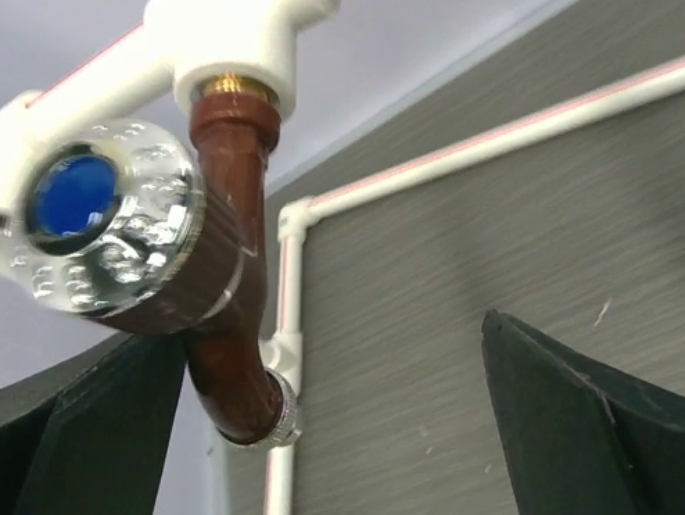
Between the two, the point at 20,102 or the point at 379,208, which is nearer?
the point at 20,102

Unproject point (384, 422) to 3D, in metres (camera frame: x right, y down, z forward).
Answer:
(0.040, 0.158, 0.520)

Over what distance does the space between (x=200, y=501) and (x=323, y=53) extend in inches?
21.03

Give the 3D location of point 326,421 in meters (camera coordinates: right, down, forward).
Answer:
(-0.016, 0.168, 0.559)

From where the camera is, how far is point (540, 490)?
108mm

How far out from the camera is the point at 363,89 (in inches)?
26.46

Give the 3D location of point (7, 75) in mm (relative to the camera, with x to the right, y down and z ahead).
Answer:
(-353, -192, 571)

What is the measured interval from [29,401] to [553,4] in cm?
65.5

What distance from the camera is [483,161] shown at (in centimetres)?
56.6

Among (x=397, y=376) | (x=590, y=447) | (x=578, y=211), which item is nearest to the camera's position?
(x=590, y=447)

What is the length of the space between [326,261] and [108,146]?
0.547 m

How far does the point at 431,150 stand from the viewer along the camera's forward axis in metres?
0.613

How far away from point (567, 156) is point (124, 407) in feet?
1.633

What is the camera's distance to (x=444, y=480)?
1.527 ft

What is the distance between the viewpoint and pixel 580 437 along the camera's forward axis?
0.090 meters

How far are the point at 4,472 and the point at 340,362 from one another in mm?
516

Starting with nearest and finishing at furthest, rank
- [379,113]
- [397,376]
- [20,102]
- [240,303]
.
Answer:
[240,303]
[20,102]
[397,376]
[379,113]

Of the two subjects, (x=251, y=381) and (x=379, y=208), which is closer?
(x=251, y=381)

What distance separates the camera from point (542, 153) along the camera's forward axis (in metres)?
0.529

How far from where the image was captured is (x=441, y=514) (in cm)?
45.6

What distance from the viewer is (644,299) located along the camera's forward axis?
1.402 ft

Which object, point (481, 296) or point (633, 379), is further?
point (481, 296)

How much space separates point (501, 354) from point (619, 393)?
47mm
